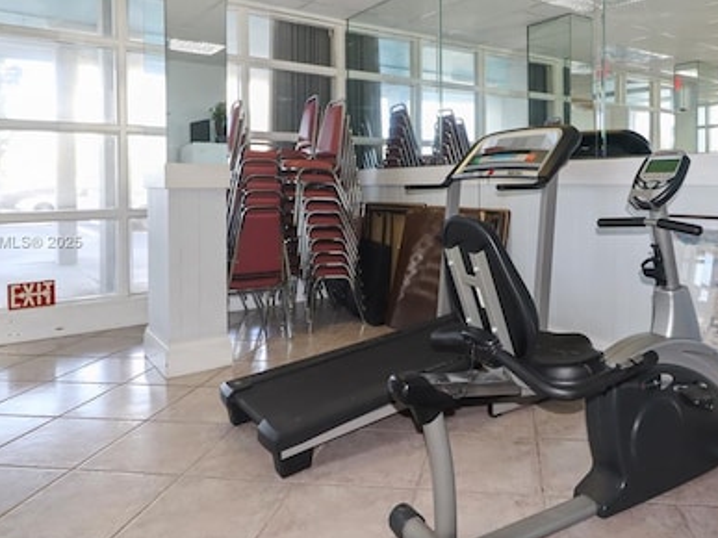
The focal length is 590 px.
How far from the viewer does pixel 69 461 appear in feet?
9.54

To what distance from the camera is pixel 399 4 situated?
5.91 m

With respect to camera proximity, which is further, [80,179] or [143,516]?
[80,179]

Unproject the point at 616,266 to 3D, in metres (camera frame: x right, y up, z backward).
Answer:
(1.59, 0.02, -3.47)

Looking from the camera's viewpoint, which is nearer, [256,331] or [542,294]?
[542,294]

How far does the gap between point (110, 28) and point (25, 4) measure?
2.09 feet

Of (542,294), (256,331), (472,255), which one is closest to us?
(472,255)

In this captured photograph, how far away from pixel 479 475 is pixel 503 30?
419 centimetres

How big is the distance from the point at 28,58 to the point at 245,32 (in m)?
1.90

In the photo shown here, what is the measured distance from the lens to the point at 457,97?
5405 mm

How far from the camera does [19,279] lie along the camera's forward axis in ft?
17.6

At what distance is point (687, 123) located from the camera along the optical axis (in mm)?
3510

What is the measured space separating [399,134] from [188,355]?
9.87 ft

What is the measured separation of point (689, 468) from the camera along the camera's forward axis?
227 centimetres

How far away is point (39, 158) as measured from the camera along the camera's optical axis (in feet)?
18.0

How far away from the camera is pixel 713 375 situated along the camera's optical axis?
7.55 feet

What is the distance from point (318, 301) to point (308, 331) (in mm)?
957

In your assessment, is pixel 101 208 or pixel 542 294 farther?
pixel 101 208

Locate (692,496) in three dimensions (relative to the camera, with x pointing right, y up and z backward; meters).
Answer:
(1.31, -0.89, -2.21)

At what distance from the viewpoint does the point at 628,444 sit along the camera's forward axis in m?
2.11

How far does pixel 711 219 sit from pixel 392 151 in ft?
11.5

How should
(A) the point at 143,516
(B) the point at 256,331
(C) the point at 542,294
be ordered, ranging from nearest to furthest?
(A) the point at 143,516 < (C) the point at 542,294 < (B) the point at 256,331

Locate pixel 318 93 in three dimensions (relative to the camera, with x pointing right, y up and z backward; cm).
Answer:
(-43, 194, -658)
